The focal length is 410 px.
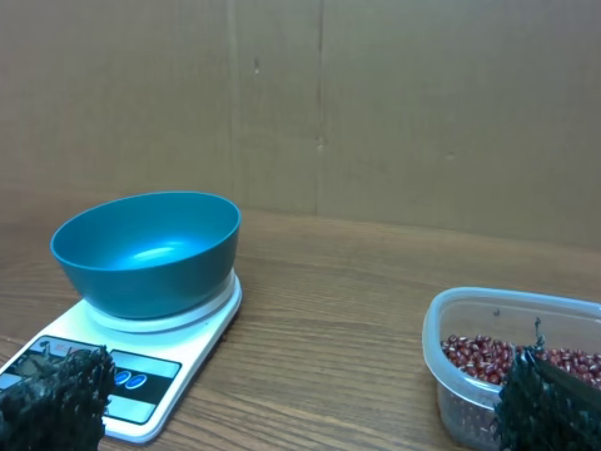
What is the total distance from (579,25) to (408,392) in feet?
1.522

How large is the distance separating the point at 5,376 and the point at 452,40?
588mm

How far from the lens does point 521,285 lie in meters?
0.468

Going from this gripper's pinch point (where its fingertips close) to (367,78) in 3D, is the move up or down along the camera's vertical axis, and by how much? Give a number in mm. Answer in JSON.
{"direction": "up", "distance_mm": 239}

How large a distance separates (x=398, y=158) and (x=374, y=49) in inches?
6.04

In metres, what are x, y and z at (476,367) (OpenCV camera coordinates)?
(0.129, 0.104, 0.294)

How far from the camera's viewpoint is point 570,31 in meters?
0.470

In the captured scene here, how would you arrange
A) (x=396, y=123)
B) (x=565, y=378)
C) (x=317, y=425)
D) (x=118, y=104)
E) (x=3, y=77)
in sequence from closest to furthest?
(x=565, y=378) < (x=317, y=425) < (x=396, y=123) < (x=118, y=104) < (x=3, y=77)

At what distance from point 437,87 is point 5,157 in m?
0.828

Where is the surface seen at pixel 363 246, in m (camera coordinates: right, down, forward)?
(0.088, 0.028, 0.561)

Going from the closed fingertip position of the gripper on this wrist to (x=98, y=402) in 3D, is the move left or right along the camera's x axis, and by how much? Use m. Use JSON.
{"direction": "left", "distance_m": 0.047}

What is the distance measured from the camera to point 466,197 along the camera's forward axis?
581 millimetres

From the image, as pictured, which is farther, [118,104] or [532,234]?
[118,104]

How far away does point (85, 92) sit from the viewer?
2.315 ft

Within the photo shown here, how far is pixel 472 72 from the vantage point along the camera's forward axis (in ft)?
1.699

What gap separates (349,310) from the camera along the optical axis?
0.429 meters

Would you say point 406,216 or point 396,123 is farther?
point 406,216

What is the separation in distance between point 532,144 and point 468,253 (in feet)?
0.549

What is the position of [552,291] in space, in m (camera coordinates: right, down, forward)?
(0.291, 0.076, 0.457)

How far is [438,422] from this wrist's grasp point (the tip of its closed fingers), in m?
0.257

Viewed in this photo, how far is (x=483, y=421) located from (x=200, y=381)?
0.718 ft

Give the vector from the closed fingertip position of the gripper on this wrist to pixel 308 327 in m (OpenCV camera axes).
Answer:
(0.006, 0.067, 0.309)

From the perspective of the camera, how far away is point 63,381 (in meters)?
0.078

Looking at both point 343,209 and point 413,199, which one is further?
point 343,209

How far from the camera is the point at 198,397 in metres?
0.326

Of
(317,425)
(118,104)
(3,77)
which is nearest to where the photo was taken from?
(317,425)

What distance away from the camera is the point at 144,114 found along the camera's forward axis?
0.687 metres
